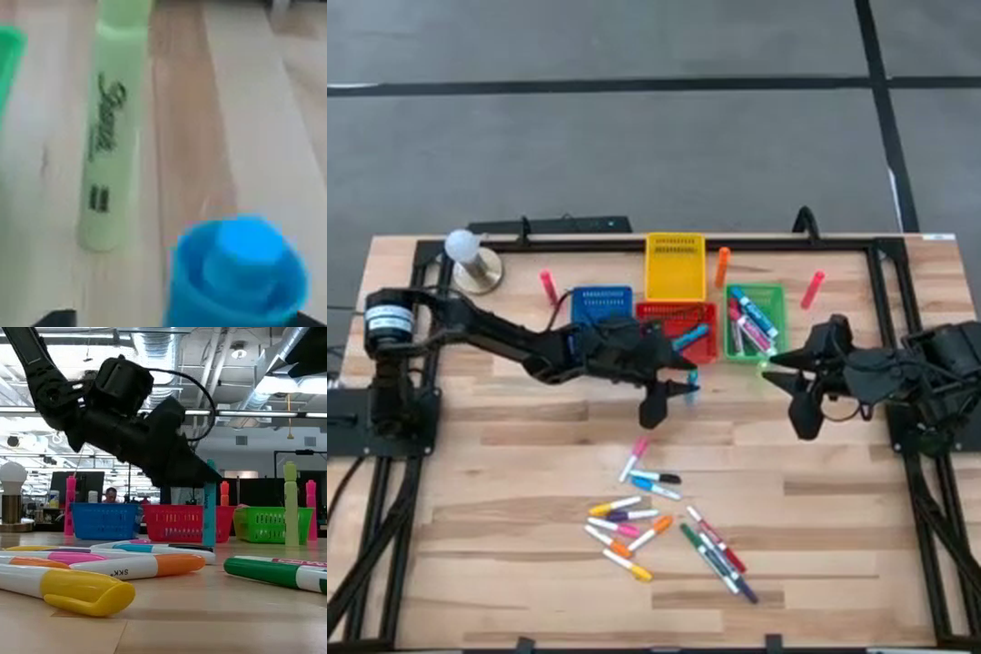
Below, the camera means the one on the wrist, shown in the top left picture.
the point at (186, 107) depth beyond the point at (238, 264) ... 25.1 cm
depth difference (the point at (58, 38) farther than the point at (288, 202)) ... 9.1 cm
the point at (6, 169) depth value ... 26.8 cm
the point at (260, 249) camera distance ... 7.7 cm
